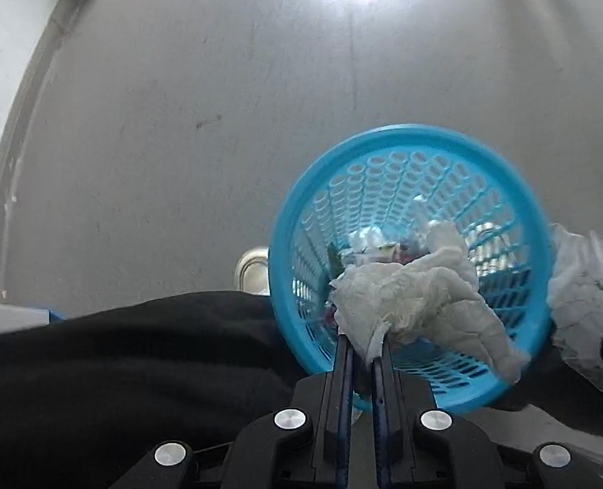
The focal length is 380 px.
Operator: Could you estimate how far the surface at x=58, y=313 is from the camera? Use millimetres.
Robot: Approximately 572 millimetres.
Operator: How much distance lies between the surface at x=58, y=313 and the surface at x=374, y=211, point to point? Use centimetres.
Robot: About 56.2 centimetres, straight-line.
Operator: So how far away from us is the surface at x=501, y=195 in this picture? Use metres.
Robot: The surface at x=501, y=195 sits about 0.346 metres away.
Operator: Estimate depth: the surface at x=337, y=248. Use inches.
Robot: The surface at x=337, y=248 sits about 20.8 inches away.
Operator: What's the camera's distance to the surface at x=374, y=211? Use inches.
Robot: The depth is 19.5 inches.
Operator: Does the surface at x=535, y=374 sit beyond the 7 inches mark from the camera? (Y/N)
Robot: Y.
